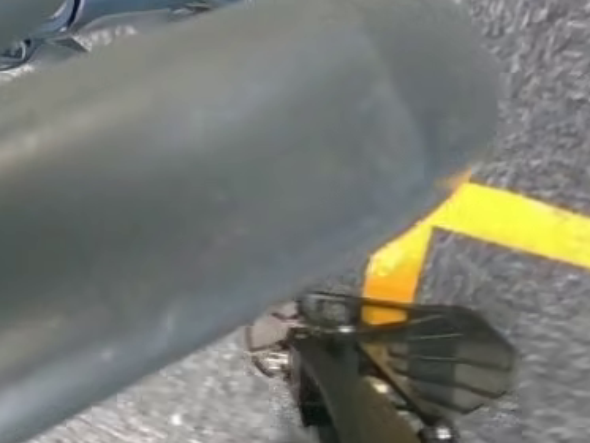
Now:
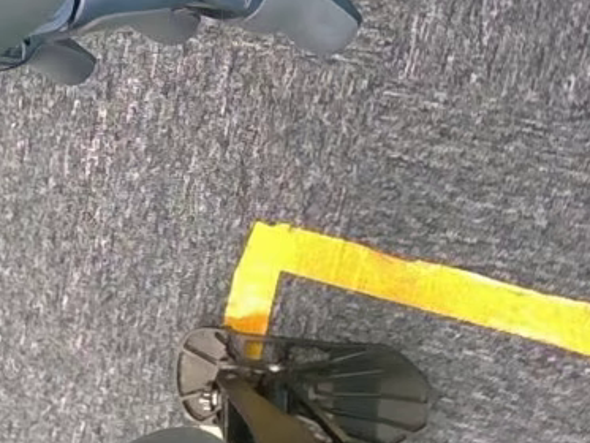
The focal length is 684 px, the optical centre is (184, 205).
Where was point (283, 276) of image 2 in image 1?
[437, 231]
